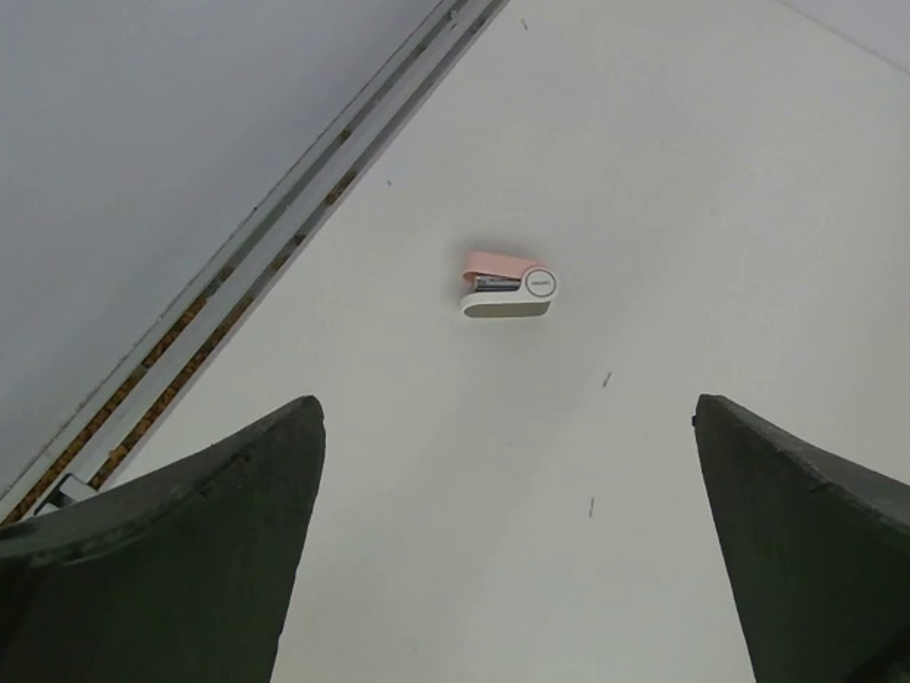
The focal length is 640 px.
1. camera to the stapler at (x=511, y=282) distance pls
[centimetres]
42.8
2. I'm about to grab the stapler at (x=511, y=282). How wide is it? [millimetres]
41
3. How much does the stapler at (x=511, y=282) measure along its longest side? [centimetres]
5.8
